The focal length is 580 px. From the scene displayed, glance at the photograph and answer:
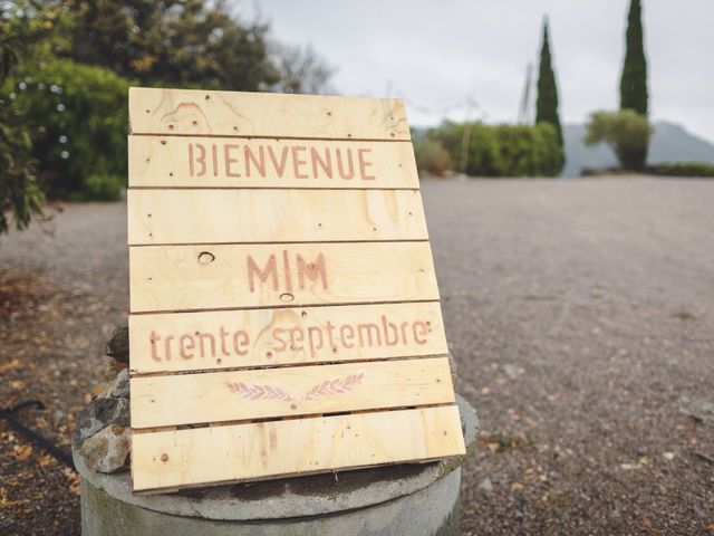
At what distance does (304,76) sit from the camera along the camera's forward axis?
77.8 feet

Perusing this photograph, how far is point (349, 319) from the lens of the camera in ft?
6.23

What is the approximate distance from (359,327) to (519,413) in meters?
2.10

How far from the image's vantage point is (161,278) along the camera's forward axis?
179cm

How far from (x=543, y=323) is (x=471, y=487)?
7.85 feet

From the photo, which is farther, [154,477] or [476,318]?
[476,318]

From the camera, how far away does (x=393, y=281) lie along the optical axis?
6.47ft

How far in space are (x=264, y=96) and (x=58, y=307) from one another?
11.7ft

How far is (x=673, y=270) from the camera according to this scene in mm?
6863

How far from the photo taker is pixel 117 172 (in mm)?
10992

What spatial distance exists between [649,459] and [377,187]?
2210 millimetres

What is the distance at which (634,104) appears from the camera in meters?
20.7

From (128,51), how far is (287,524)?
16.8 m

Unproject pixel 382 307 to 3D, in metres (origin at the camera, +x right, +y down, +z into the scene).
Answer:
(0.08, 0.13, 1.94)

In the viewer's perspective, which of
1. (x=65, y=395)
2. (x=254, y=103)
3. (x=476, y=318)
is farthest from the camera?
(x=476, y=318)

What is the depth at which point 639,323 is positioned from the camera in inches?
197

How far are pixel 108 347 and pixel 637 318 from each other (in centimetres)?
446

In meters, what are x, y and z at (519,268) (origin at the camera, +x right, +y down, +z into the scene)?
(1.90, 0.01, 6.80)

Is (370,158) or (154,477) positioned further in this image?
(370,158)

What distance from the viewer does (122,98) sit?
10.9 meters

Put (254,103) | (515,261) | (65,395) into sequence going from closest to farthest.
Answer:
1. (254,103)
2. (65,395)
3. (515,261)

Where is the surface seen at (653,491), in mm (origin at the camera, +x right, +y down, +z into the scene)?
(1433, 1082, 2811)

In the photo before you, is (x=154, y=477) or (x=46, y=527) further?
(x=46, y=527)
